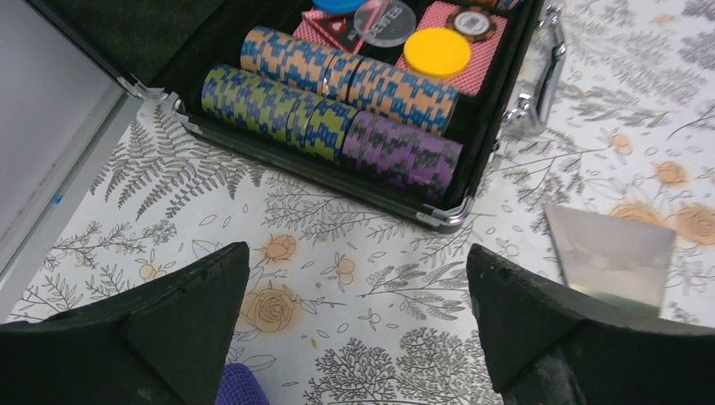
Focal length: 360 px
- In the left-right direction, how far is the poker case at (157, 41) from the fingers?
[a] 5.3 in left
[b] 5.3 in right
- [a]
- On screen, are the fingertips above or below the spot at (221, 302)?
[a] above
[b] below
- [a]
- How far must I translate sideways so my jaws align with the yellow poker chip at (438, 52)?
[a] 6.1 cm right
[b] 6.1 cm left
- [a]
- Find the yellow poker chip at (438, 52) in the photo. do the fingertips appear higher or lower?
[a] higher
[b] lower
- [b]
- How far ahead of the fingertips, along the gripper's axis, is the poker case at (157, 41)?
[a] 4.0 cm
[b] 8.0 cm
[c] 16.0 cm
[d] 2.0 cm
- [c]
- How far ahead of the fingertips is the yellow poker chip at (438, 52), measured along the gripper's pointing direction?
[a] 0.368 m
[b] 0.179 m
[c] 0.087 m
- [b]
